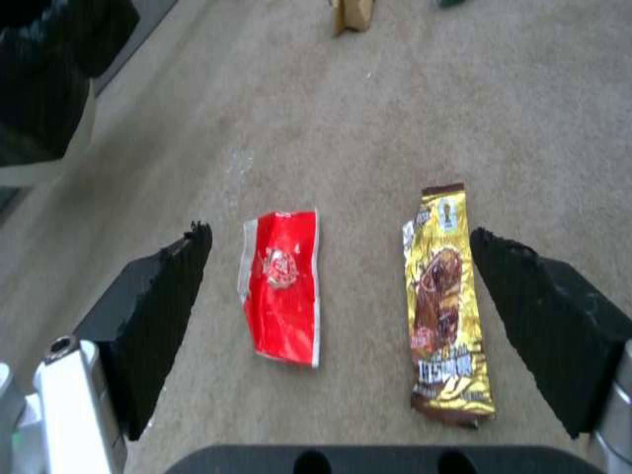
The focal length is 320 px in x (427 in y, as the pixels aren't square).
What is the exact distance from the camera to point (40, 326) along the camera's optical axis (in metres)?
0.490

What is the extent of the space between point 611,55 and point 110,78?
1.024m

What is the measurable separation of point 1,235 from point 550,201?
929 millimetres

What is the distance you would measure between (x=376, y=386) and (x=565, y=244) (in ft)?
0.782

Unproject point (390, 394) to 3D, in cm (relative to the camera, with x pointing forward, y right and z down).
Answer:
(32.6, 7.5, 11.8)

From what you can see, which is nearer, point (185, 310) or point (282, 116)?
point (185, 310)

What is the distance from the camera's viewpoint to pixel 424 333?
336mm

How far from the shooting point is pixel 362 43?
619mm

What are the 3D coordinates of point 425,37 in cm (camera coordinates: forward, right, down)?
(58.0, 19.7, -27.6)

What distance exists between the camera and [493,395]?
0.992 ft

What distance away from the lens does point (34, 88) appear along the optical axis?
365 millimetres

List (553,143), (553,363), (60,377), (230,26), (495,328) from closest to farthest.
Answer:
(60,377) < (553,363) < (495,328) < (553,143) < (230,26)

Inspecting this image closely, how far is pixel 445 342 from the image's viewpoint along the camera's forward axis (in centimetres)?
32.6

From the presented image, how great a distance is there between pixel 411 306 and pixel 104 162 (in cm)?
64.3

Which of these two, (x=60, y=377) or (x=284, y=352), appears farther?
(x=284, y=352)

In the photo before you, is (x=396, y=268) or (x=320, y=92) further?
(x=320, y=92)

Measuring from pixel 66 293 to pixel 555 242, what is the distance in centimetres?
68.4

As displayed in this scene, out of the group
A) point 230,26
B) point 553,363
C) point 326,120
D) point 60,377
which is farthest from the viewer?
point 230,26

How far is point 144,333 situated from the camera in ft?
0.267

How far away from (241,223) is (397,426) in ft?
0.983

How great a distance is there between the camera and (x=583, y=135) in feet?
1.333

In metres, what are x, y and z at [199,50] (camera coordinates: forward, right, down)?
(0.778, -0.287, -0.347)

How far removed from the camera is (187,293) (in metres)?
0.105
